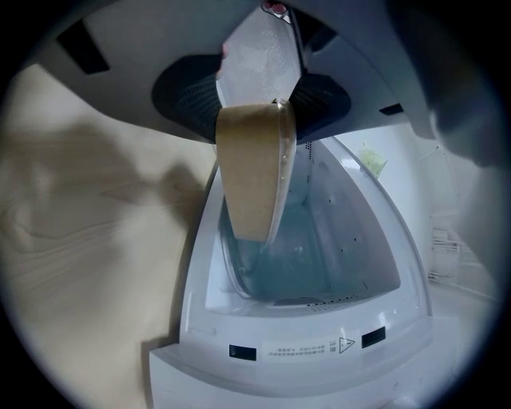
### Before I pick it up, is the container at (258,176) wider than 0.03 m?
Yes

